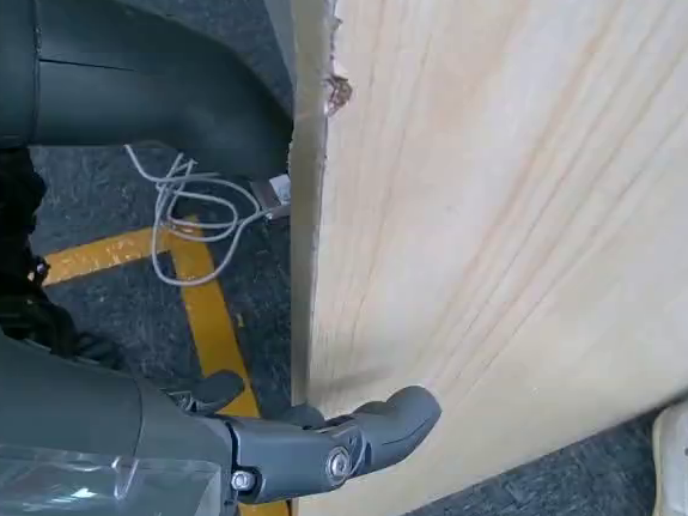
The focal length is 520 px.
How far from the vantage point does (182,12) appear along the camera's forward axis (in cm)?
56.4

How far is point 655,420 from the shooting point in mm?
428

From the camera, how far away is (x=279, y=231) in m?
0.498

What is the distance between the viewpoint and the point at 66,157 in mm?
507
